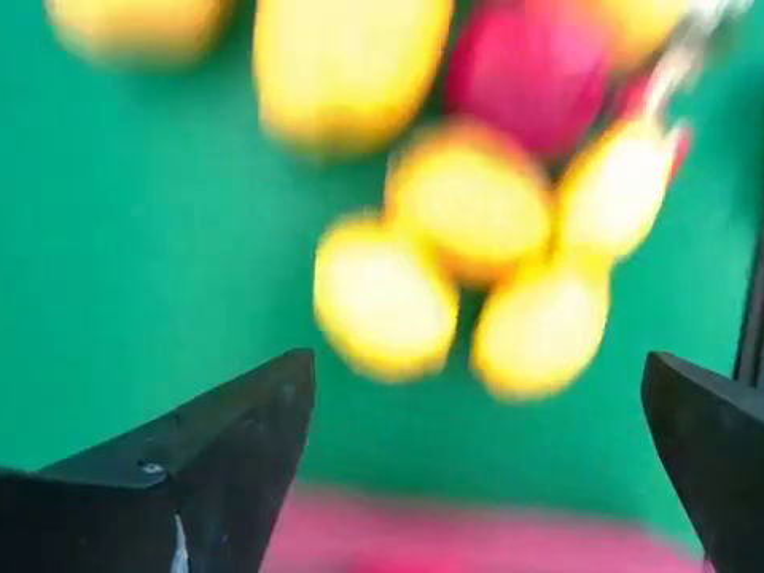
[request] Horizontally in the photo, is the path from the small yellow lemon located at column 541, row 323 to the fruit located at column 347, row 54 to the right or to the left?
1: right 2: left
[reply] 2: left
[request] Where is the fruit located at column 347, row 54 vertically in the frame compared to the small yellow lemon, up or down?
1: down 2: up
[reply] 2: up
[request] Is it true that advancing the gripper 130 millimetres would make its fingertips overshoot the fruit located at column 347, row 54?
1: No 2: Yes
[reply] 2: Yes
